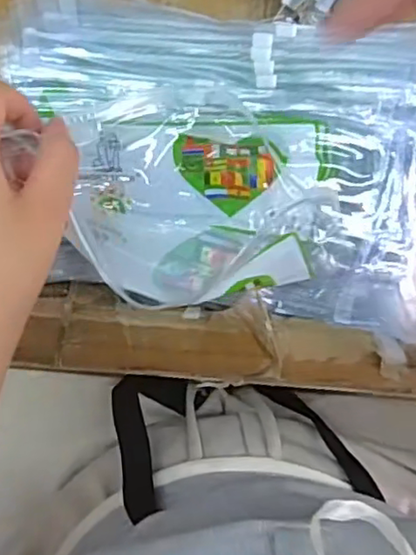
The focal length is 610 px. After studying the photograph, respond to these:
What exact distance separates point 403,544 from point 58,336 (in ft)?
0.63

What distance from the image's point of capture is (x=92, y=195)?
33.4cm

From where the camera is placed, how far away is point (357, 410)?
474 millimetres

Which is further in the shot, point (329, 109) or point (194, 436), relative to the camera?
point (194, 436)

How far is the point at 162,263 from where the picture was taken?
0.33 meters

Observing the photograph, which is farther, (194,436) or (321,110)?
(194,436)

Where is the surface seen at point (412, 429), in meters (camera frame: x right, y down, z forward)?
(0.139, 0.104, 0.471)

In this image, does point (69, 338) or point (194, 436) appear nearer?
point (69, 338)

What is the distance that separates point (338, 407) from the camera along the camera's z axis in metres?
0.47

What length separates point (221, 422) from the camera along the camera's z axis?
0.43 meters

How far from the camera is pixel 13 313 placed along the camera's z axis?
242 millimetres

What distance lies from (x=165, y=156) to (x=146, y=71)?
0.06 m

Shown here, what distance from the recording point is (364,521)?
0.820 feet

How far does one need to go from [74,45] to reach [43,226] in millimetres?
154

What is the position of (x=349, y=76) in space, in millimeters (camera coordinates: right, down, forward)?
(78, -115, 353)

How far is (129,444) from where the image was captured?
404mm

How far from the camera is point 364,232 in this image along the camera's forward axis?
35.9 centimetres

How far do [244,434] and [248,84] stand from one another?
224 millimetres

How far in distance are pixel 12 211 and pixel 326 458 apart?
27.0 cm

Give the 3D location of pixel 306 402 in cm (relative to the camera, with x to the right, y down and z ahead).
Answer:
(6.8, 8.9, 47.7)

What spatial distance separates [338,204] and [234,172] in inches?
2.44
